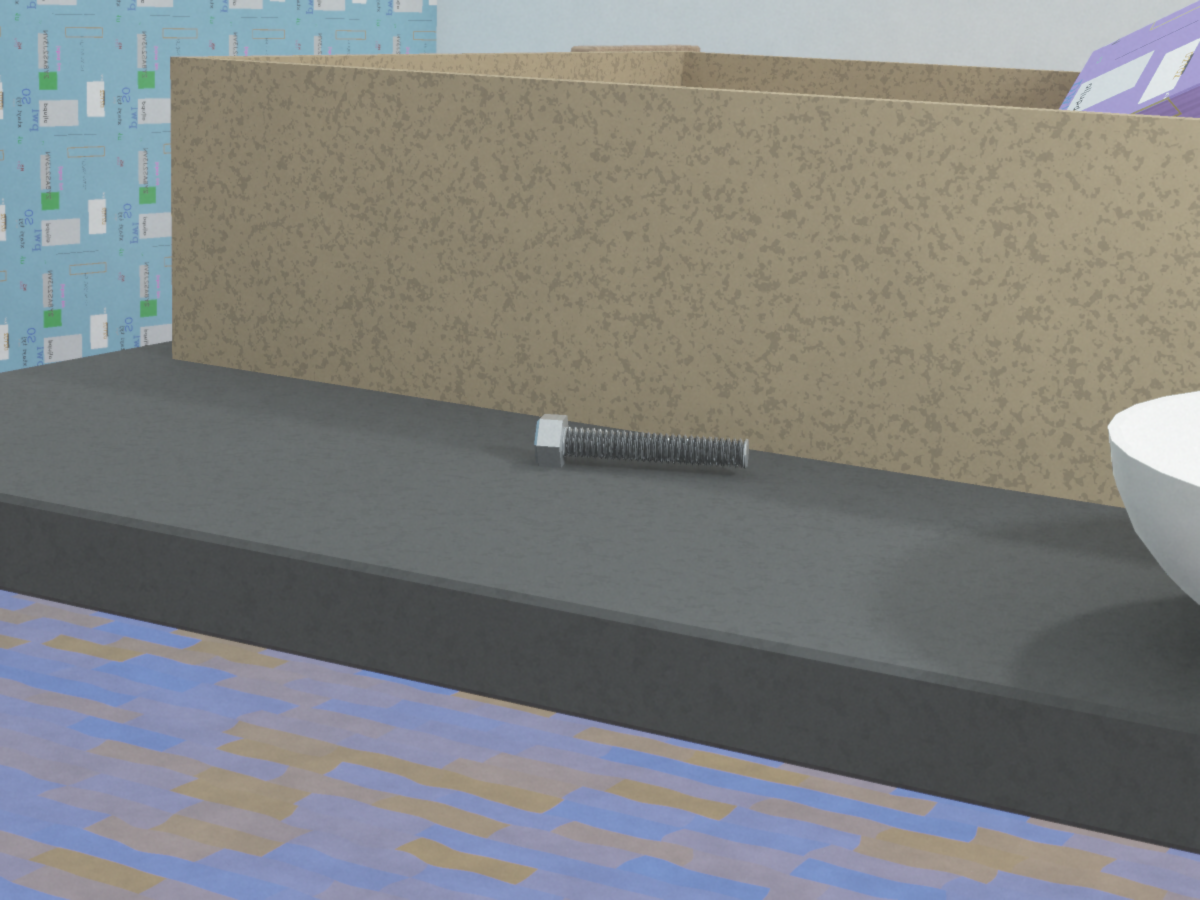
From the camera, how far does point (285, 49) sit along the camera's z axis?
14.395ft

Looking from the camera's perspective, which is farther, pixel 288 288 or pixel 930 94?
pixel 930 94

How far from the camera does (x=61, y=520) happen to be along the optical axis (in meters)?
0.624

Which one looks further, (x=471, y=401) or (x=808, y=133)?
(x=471, y=401)

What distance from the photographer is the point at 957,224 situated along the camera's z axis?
2.238 feet

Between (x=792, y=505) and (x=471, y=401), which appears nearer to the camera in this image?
(x=792, y=505)

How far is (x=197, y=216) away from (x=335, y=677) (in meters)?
2.084

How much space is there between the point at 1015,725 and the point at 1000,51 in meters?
3.433

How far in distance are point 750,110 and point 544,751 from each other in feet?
6.507

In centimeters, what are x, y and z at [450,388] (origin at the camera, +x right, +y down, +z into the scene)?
(-5.5, -2.3, 79.7)

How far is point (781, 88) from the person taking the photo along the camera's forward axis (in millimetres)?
1134

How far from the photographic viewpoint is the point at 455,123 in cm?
77.7

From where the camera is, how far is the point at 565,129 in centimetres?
75.3

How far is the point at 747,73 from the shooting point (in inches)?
45.02

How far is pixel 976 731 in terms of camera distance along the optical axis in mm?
493

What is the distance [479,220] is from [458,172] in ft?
0.063

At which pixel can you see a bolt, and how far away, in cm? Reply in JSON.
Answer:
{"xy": [631, 446], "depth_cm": 69.2}

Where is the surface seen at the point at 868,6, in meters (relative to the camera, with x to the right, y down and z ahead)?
(0.493, -0.814, 3.948)
